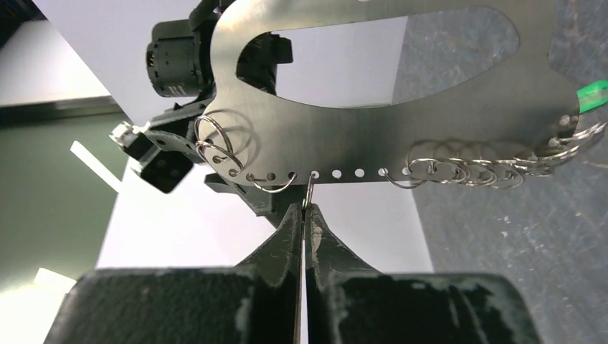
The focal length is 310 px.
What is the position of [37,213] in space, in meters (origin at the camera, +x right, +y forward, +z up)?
(-0.922, 1.041, -0.136)

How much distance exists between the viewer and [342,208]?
926 mm

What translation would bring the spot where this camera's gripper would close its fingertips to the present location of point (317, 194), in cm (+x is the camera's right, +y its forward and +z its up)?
(2.9, 80.9, -4.8)

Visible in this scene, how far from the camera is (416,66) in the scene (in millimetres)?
763

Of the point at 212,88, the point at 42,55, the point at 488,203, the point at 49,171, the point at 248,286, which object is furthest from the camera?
the point at 42,55

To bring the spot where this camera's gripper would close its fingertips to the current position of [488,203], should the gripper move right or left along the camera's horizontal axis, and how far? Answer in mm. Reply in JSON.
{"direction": "right", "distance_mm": 289}

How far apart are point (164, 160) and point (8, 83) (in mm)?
1900

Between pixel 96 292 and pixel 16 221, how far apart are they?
1.392 meters

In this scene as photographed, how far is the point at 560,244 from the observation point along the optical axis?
1.142 ft

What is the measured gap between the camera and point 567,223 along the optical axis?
335 millimetres

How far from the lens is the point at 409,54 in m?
0.812

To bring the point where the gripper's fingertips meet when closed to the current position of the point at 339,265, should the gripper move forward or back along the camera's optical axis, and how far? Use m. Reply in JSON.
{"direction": "back", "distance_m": 0.069}

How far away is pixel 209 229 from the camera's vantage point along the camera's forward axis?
36.41 inches

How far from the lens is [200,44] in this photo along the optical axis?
28.4cm

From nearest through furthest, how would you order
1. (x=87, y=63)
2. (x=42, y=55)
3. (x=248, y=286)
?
(x=248, y=286), (x=87, y=63), (x=42, y=55)

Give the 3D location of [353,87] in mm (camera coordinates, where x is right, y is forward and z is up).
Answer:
(149, 1030, 287)

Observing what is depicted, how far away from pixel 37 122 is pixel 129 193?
0.681 metres

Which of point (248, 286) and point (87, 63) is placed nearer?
point (248, 286)

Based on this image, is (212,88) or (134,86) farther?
(134,86)

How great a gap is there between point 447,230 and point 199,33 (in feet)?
1.980

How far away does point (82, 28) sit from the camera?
2.630 feet

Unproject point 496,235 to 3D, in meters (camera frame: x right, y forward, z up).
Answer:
(0.289, 0.474, -0.096)

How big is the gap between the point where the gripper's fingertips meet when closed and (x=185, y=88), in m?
0.211

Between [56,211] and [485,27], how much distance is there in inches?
51.42

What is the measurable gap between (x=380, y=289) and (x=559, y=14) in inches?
16.68

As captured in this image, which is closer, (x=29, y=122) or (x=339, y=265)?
(x=339, y=265)

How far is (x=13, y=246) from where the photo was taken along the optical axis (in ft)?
3.195
